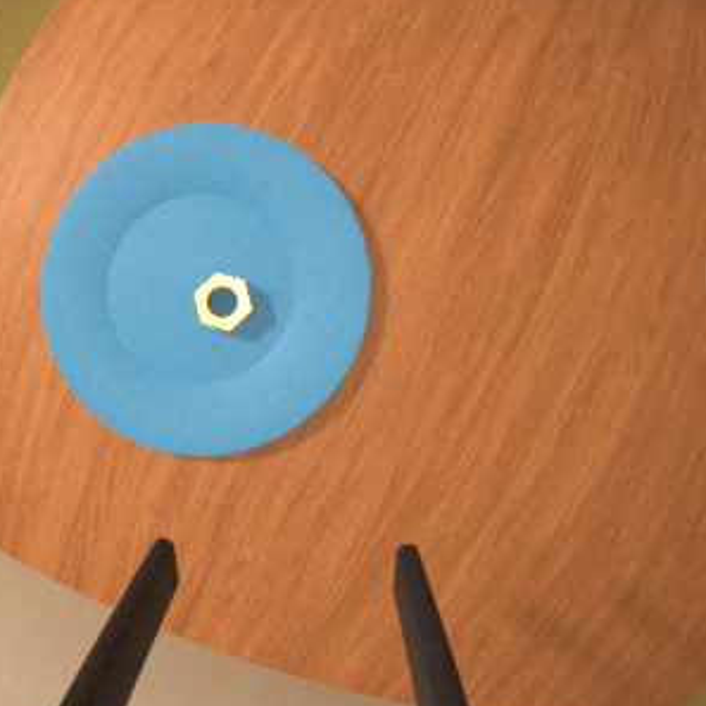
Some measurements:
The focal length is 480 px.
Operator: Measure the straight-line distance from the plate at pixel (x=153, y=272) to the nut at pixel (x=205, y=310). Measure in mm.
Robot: 49 mm
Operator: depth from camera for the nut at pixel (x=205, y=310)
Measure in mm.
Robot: Roughly 285 mm from the viewpoint.
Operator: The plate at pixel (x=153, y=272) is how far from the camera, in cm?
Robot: 29.4 cm.
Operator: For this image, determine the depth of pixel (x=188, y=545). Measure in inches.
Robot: Around 12.7 in.
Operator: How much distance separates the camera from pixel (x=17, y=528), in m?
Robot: Estimated at 0.300 m.
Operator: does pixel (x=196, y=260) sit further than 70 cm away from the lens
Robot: No
